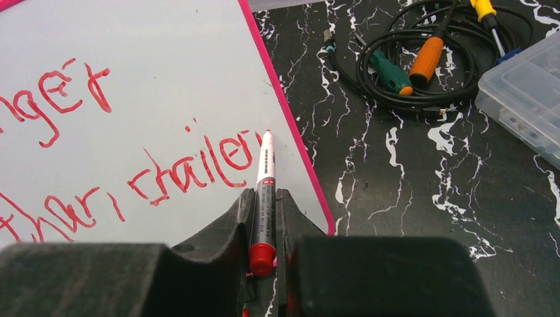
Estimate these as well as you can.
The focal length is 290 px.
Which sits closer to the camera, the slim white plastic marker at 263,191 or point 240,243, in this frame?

point 240,243

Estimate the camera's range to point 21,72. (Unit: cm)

roughly 21cm

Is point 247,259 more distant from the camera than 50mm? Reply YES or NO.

YES

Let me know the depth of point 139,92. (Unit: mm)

roughly 216mm

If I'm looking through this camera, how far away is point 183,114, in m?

roughly 0.22m

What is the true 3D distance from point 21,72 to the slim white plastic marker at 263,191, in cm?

roughly 21cm

